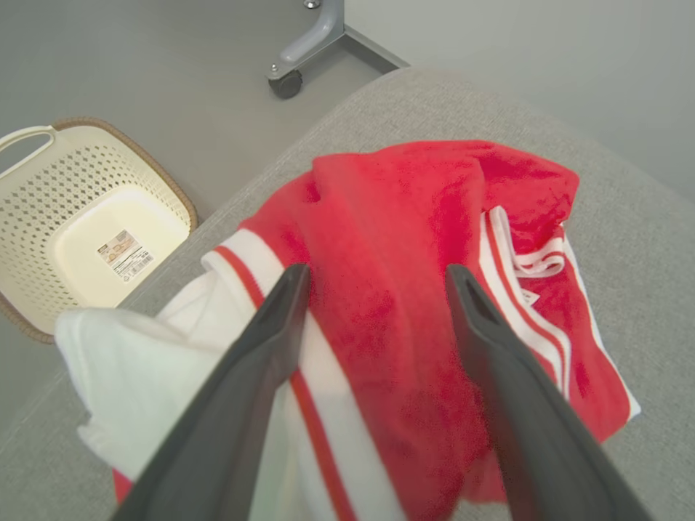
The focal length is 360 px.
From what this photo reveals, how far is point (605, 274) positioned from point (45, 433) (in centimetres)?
33.6

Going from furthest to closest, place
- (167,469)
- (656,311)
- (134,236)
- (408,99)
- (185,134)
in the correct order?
1. (185,134)
2. (134,236)
3. (408,99)
4. (656,311)
5. (167,469)

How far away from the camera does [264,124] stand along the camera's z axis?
0.713 metres

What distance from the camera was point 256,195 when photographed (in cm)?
23.7

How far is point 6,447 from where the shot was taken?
8.37 inches

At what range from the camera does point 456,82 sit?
0.903 ft

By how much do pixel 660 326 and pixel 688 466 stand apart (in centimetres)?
7.3

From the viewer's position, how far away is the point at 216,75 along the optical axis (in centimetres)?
76.6

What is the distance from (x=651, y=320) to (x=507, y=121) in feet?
0.542

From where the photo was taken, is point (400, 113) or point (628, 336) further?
point (400, 113)

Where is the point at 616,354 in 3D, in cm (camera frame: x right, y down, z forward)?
(15.0, 5.3, 18.2)

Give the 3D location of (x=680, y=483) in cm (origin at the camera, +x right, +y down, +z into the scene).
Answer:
(16.8, 11.4, 15.8)

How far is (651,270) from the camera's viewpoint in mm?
199

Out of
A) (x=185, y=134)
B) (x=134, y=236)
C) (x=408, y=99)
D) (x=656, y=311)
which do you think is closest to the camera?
(x=656, y=311)

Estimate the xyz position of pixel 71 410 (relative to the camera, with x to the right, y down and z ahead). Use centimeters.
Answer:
(-15.2, 8.3, 21.2)

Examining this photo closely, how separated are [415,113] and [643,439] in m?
0.248

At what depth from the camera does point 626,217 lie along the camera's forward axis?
0.214 meters

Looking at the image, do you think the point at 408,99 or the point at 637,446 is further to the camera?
the point at 408,99

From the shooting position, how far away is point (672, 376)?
0.175 metres

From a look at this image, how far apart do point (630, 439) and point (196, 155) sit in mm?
727

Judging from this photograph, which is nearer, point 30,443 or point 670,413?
point 670,413

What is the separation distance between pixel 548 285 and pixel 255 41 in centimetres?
86.3

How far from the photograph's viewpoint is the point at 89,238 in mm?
588
